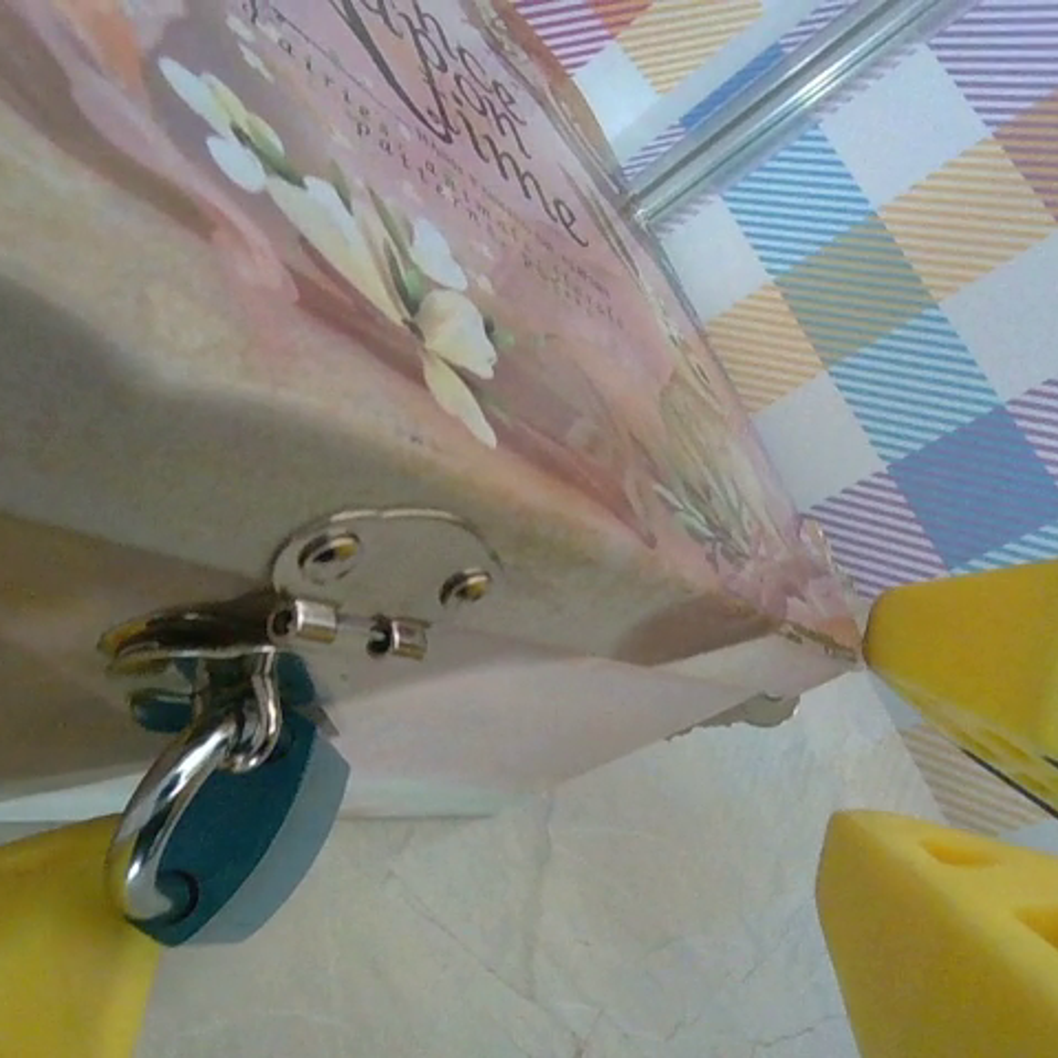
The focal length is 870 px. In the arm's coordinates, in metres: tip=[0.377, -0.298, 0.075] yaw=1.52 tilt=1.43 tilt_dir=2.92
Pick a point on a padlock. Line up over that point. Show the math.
Padlock: at (245, 825)
Where the gripper would land: (178, 1004)
Offset right in the picture: about -0.026 m (as if seen from straight overhead; perspective puts the point's pixel right of the landing spot)
Offset up in the picture: about -0.005 m (as if seen from straight overhead; perspective puts the point's pixel above the landing spot)
Picture right, in the arm's axes = (cos(yaw), sin(yaw)) = (cos(1.52), sin(1.52)) = (0.051, 0.999)
Picture up, in the arm's axes = (-sin(yaw), cos(yaw)) = (-0.999, 0.051)
Move = offset right * picture right + offset up * picture up = -0.026 * (0.051, 0.999) + (-0.005) * (-0.999, 0.051) = (0.004, -0.026) m
Goal = tip + move = (0.377, -0.298) + (0.004, -0.026) = (0.381, -0.324) m
Distance to move = sqrt(0.004^2 + (-0.026)^2) = 0.026 m
Already lined up (within 0.02 m)? 0.026 >= 0.02, so no
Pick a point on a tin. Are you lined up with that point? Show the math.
Tin: at (234, 333)
Where the gripper would land: (178, 1004)
Offset right in the picture: about -0.058 m (as if seen from straight overhead; perspective puts the point's pixel right of the landing spot)
Offset up in the picture: about -0.005 m (as if seen from straight overhead; perspective puts the point's pixel above the landing spot)
Picture right, in the arm's axes = (cos(yaw), sin(yaw)) = (cos(1.52), sin(1.52)) = (0.051, 0.999)
Picture up, in the arm's axes = (-sin(yaw), cos(yaw)) = (-0.999, 0.051)
Move = offset right * picture right + offset up * picture up = -0.058 * (0.051, 0.999) + (-0.005) * (-0.999, 0.051) = (0.002, -0.058) m
Goal = tip + move = (0.377, -0.298) + (0.002, -0.058) = (0.379, -0.356) m
Distance to move = sqrt(0.002^2 + (-0.058)^2) = 0.058 m
Lined up (within 0.02 m)? 0.058 >= 0.02, so no
